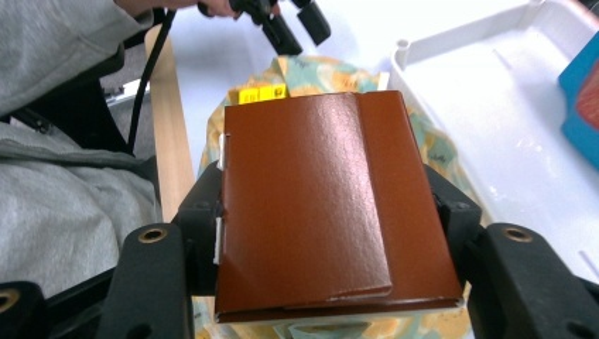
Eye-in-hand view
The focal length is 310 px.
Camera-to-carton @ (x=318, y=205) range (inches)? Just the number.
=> 3.2
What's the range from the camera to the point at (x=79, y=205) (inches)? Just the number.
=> 11.6
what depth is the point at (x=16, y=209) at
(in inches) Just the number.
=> 9.9
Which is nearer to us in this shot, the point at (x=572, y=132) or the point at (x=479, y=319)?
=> point at (x=479, y=319)
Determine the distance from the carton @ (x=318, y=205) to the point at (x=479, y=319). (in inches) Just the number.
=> 1.8
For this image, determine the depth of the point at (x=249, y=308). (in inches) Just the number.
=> 2.7
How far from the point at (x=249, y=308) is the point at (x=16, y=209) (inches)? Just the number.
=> 11.3
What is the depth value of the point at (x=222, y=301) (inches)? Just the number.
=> 2.8
